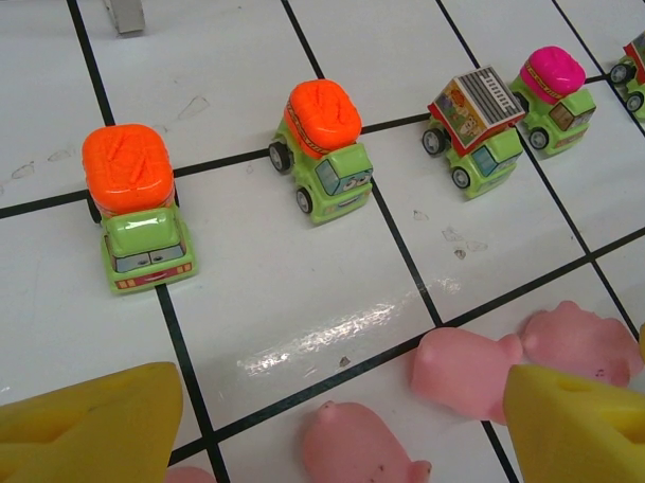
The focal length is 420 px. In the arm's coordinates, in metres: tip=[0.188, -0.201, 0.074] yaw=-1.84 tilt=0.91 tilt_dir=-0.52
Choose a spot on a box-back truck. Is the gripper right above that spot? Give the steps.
Box-back truck: at (477, 123)
Where the gripper would land: (286, 394)
Gap right in the image ≈ 0.072 m
Gap up in the image ≈ 0.110 m
Image right, in the arm's axes = (cos(yaw), sin(yaw)) = (cos(-1.84), sin(-1.84)) = (-0.266, -0.964)
Image up, in the arm's axes = (-sin(yaw), cos(yaw)) = (0.964, -0.266)
Move = gap right * image right + gap up * image up = 0.072 * (-0.266, -0.964) + 0.110 * (0.964, -0.266) = (0.087, -0.099) m
Goal = tip + move = (0.188, -0.201) + (0.087, -0.099) = (0.275, -0.300) m
Distance to move = sqrt(0.087^2 + (-0.099)^2) = 0.132 m
Lined up (within 0.02 m)? 0.132 >= 0.02, so no
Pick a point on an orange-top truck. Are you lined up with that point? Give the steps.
Orange-top truck: at (323, 149)
Where the gripper would land: (286, 394)
Gap right in the image ≈ 0.004 m
Gap up in the image ≈ 0.086 m
Image right, in the arm's axes = (cos(yaw), sin(yaw)) = (cos(-1.84), sin(-1.84)) = (-0.266, -0.964)
Image up, in the arm's axes = (-sin(yaw), cos(yaw)) = (0.964, -0.266)
Move = gap right * image right + gap up * image up = 0.004 * (-0.266, -0.964) + 0.086 * (0.964, -0.266) = (0.082, -0.027) m
Goal = tip + move = (0.188, -0.201) + (0.082, -0.027) = (0.270, -0.228) m
Distance to move = sqrt(0.082^2 + (-0.027)^2) = 0.086 m
Lined up (within 0.02 m)? 0.086 >= 0.02, so no
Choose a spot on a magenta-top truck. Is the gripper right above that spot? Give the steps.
Magenta-top truck: at (553, 91)
Where the gripper would land: (286, 394)
Gap right in the image ≈ 0.126 m
Gap up in the image ≈ 0.146 m
Image right, in the arm's axes = (cos(yaw), sin(yaw)) = (cos(-1.84), sin(-1.84)) = (-0.266, -0.964)
Image up, in the arm's axes = (-sin(yaw), cos(yaw)) = (0.964, -0.266)
Move = gap right * image right + gap up * image up = 0.126 * (-0.266, -0.964) + 0.146 * (0.964, -0.266) = (0.107, -0.160) m
Goal = tip + move = (0.188, -0.201) + (0.107, -0.160) = (0.295, -0.361) m
Distance to move = sqrt(0.107^2 + (-0.160)^2) = 0.192 m
Lined up (within 0.02 m)? 0.192 >= 0.02, so no
